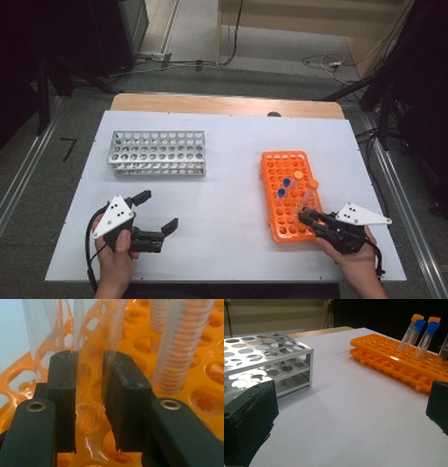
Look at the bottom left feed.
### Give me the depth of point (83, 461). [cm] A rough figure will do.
10 cm

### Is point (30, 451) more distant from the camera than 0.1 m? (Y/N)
N

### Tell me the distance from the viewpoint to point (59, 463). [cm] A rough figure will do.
10 cm

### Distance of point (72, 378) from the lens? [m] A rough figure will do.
0.08 m

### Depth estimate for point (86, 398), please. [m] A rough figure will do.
0.09 m

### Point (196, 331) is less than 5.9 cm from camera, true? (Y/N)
N

